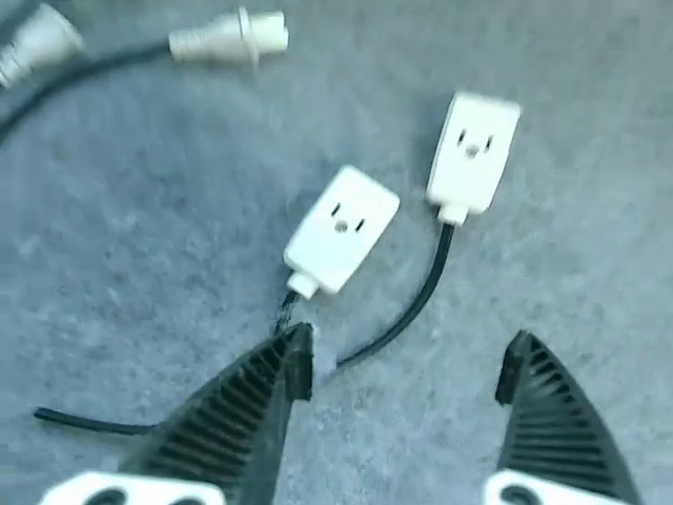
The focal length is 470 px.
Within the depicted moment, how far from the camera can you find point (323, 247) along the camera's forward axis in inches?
8.12

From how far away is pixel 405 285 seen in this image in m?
0.225

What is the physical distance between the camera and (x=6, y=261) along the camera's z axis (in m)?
0.206

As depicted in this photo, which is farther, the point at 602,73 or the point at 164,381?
the point at 602,73

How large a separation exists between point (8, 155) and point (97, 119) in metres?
0.042

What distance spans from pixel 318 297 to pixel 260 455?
12.9 centimetres

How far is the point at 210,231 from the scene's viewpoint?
220mm

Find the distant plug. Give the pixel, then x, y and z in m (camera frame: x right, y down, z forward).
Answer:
[227, 36], at (-0.061, -0.108, 0.237)

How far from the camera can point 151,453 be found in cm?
8.3

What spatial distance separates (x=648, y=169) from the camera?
260 millimetres

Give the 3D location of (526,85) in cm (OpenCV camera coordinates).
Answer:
(9.8, -9.2, 26.3)

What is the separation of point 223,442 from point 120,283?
0.476ft

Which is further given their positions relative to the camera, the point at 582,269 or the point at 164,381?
the point at 582,269

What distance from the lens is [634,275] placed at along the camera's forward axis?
24.0 centimetres

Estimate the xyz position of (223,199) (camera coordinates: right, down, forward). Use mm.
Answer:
(-60, -25, 225)

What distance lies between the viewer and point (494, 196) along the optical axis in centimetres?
24.0

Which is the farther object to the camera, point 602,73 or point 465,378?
point 602,73

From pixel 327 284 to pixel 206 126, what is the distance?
101 millimetres
